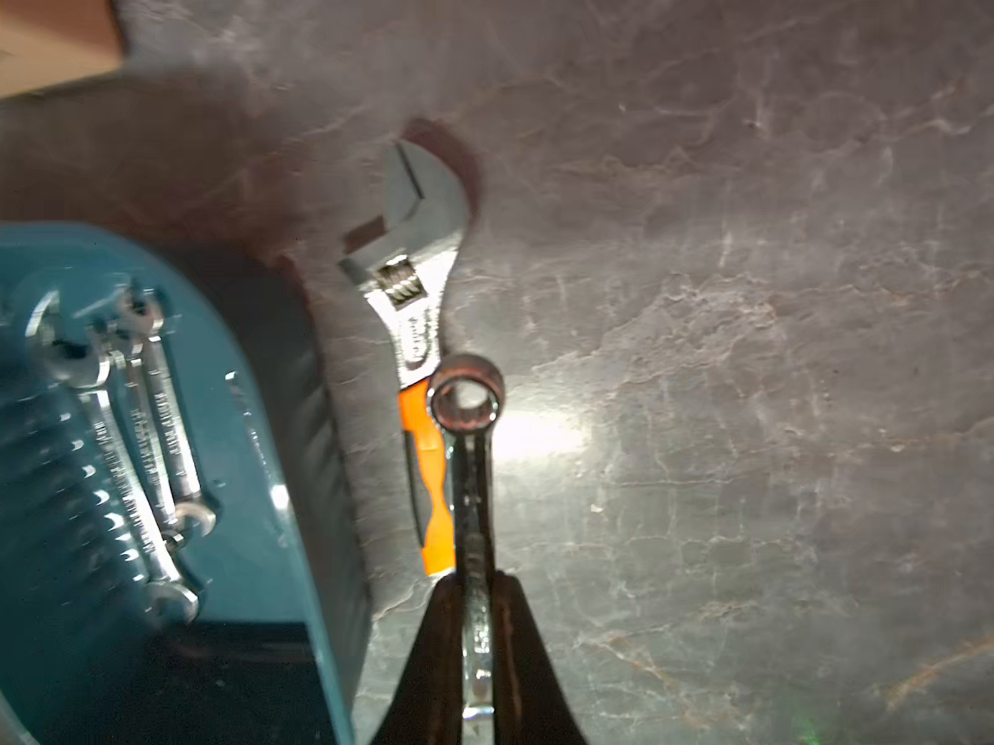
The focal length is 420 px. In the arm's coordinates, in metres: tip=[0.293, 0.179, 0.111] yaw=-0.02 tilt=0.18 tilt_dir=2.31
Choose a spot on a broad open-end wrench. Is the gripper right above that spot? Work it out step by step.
Broad open-end wrench: at (396, 267)
Spot straight below the gripper: (477, 605)
Offset right in the image ≈ -0.044 m
Offset up in the image ≈ 0.059 m
Image right, in the arm's axes = (cos(yaw), sin(yaw)) = (cos(-0.02), sin(-0.02)) = (1.000, -0.020)
Image up, in the arm's axes = (-sin(yaw), cos(yaw)) = (0.020, 1.000)
Move = offset right * image right + offset up * image up = -0.044 * (1.000, -0.020) + 0.059 * (0.020, 1.000) = (-0.043, 0.060) m
Goal = tip + move = (0.293, 0.179) + (-0.043, 0.060) = (0.250, 0.239) m
Length of the move = sqrt((-0.043)^2 + 0.060^2) = 0.074 m
Lined up (within 0.02 m)? 0.074 >= 0.02, so no
